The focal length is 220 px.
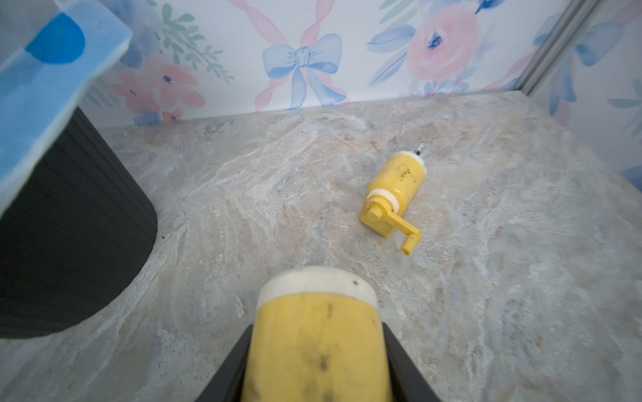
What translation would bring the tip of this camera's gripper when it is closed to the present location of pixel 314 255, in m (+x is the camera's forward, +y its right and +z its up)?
(0.183, -0.002, -0.009)

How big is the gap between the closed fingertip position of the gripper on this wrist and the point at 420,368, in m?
0.188

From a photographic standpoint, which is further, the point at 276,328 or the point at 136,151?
the point at 136,151

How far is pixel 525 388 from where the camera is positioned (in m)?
0.211

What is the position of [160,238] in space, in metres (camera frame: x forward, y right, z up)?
(0.289, -0.201, -0.040)

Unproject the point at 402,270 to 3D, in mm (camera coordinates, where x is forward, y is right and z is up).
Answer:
(271, 104, -75)

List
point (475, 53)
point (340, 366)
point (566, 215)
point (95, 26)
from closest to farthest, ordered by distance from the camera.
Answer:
point (340, 366) → point (95, 26) → point (566, 215) → point (475, 53)

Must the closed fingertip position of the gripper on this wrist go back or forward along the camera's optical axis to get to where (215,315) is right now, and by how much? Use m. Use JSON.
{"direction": "forward", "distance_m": 0.145}

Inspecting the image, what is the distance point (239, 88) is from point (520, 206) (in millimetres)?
496

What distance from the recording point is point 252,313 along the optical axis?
0.795ft

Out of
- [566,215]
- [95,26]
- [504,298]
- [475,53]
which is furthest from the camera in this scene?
[475,53]

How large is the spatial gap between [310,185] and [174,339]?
233 mm

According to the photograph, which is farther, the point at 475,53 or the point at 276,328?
the point at 475,53

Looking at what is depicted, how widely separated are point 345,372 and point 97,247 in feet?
0.851

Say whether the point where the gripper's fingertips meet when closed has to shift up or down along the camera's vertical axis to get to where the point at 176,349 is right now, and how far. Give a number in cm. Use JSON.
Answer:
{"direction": "down", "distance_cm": 8.5}

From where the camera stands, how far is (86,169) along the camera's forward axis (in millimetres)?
191

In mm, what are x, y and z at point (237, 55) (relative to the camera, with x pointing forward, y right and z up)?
(383, -135, 237)

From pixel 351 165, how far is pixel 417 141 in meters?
0.135

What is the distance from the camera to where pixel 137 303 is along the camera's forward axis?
0.805 ft

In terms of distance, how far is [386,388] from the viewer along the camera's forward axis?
67mm

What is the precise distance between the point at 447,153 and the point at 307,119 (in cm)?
25.3

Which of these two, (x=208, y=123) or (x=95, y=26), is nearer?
(x=95, y=26)

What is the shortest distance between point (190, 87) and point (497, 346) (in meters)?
0.558

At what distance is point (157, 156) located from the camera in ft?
1.200

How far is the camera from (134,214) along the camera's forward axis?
0.819ft

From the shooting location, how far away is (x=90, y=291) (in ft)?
0.717

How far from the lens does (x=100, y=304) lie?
236 millimetres
